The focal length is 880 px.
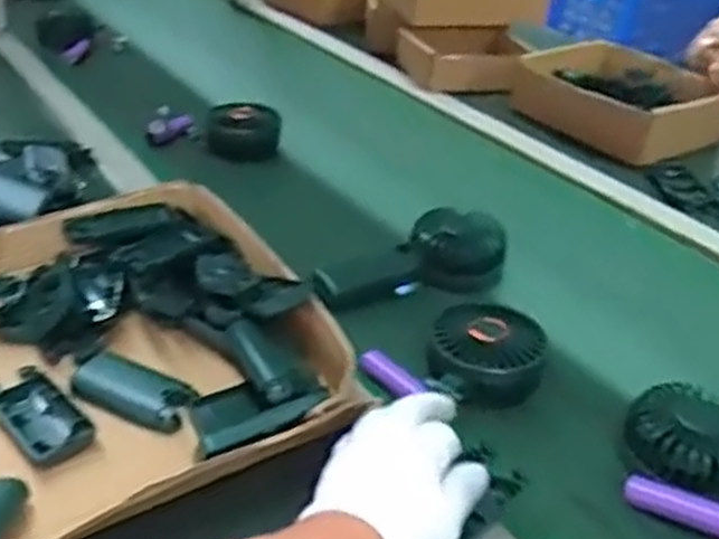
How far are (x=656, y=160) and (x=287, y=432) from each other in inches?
25.55

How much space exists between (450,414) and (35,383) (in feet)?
0.950

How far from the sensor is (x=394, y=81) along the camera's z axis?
1252 mm

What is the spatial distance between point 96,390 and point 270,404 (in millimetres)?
129

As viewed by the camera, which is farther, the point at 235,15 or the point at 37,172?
the point at 235,15

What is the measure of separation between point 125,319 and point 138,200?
122 mm

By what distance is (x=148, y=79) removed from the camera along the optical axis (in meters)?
1.156

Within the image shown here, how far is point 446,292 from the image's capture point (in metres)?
0.781

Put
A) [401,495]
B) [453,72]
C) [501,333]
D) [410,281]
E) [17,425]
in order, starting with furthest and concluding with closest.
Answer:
[453,72]
[410,281]
[501,333]
[17,425]
[401,495]

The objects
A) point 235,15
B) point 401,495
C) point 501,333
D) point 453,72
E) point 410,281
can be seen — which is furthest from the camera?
point 235,15

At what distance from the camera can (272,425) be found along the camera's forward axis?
0.544 m

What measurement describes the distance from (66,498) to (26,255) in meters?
0.238

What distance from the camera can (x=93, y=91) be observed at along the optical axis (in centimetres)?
121.5

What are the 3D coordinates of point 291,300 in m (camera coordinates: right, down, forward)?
(-0.049, 0.022, 0.628)

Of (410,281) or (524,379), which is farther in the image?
(410,281)

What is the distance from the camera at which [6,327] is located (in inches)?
26.21

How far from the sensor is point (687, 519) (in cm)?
53.9

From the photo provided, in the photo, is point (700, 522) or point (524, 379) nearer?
point (700, 522)

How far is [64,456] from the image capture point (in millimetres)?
568

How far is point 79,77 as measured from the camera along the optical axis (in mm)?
1230

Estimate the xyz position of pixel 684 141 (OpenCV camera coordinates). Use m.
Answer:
(0.380, -0.151, 1.036)

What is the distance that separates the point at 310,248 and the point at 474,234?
0.503ft

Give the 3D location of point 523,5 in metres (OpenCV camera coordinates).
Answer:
(0.238, -0.383, 1.259)
